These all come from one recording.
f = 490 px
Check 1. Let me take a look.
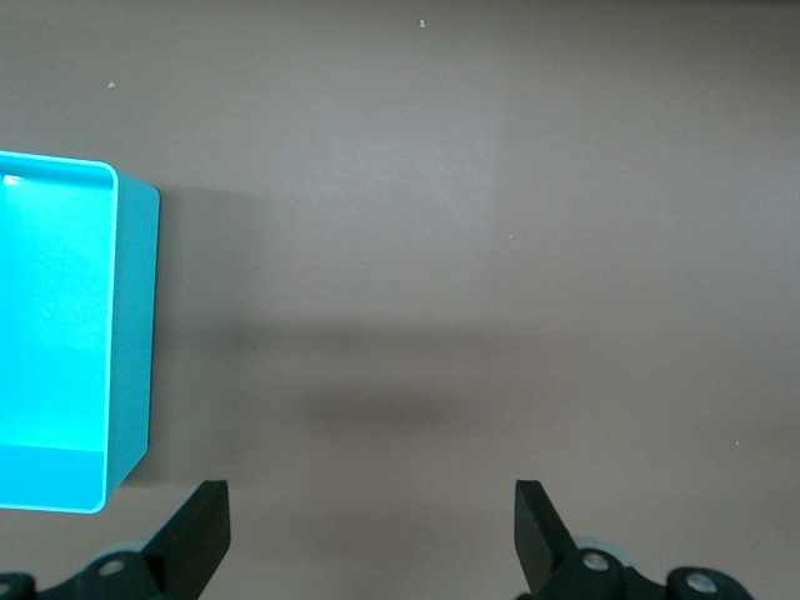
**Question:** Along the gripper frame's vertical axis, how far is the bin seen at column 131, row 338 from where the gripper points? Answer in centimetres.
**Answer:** Up 0.4 cm

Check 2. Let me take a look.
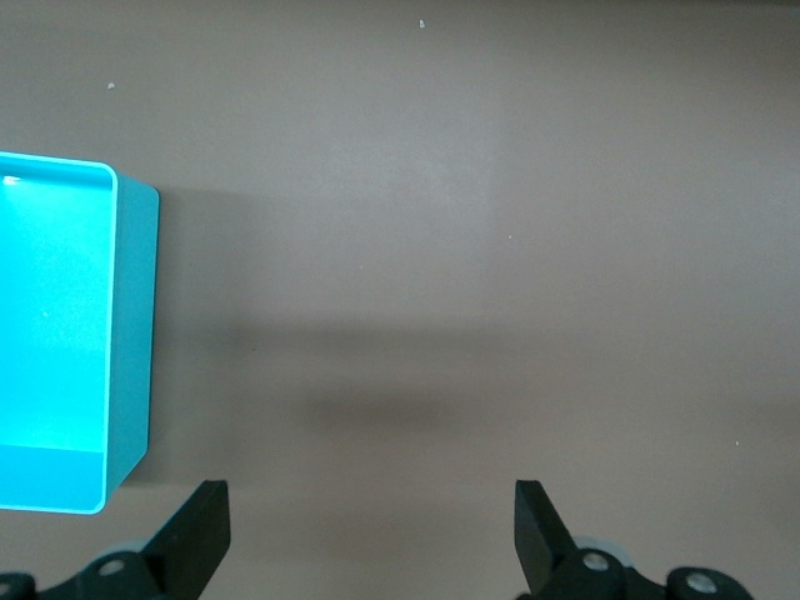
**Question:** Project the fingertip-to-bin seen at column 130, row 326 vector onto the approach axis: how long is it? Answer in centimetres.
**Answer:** 29.9 cm

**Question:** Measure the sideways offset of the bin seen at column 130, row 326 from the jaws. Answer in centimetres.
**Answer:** Left 25.2 cm

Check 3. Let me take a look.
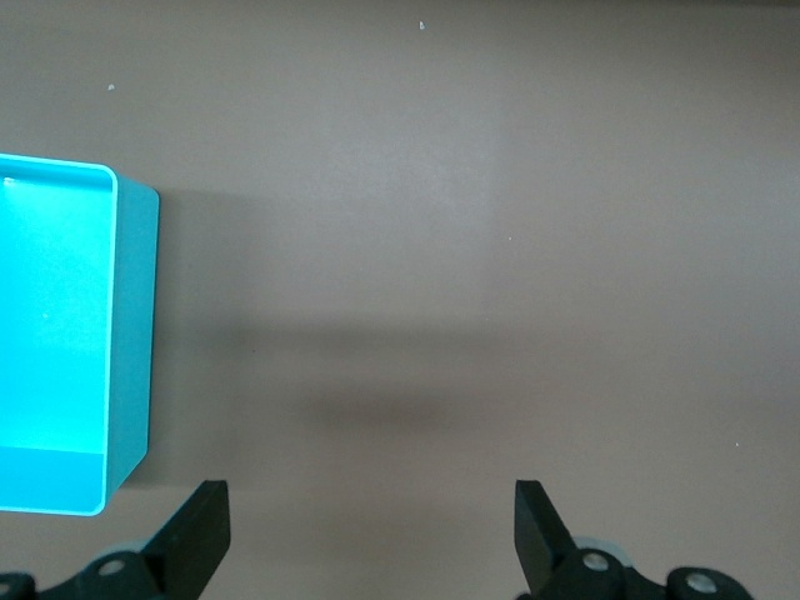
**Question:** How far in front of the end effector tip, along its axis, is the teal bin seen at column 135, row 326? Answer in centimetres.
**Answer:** 31.1 cm

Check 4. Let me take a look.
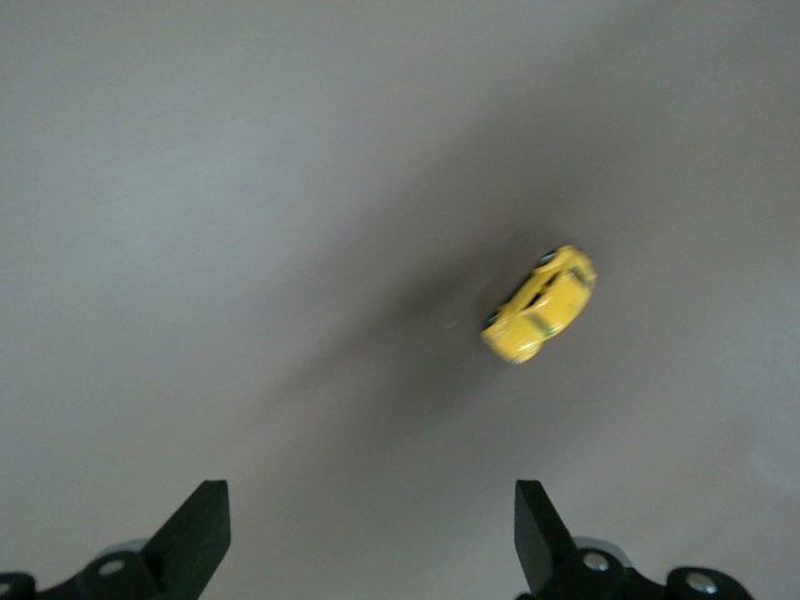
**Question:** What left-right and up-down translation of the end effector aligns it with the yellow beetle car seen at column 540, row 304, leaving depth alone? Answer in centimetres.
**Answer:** Right 12.0 cm, up 4.3 cm

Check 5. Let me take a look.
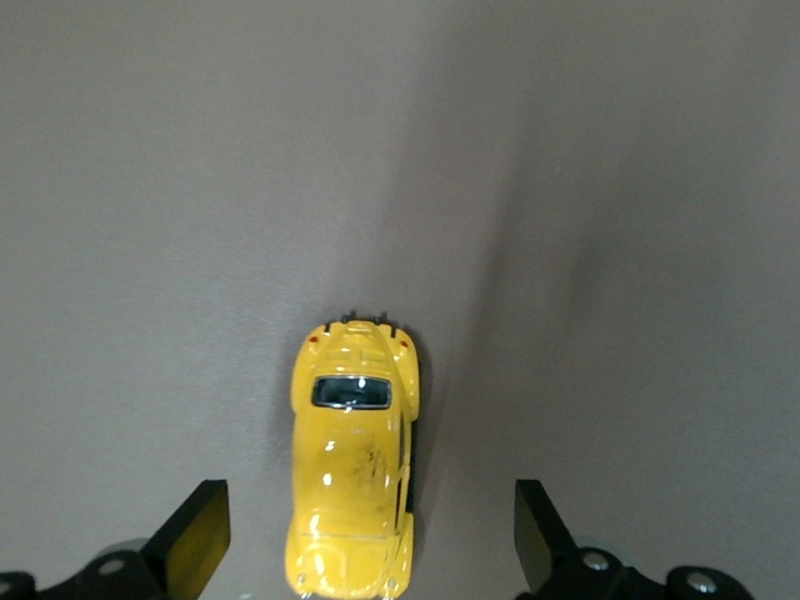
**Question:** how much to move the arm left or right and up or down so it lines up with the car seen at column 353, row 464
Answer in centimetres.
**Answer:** Left 0.7 cm, up 0.9 cm

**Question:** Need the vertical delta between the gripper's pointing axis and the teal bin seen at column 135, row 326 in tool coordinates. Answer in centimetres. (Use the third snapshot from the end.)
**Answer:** Up 1.4 cm

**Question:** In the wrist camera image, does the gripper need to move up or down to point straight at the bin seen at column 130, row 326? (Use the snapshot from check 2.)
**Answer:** Up

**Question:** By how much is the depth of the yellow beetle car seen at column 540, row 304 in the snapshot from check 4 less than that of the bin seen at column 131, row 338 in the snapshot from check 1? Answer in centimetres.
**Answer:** 7.7 cm

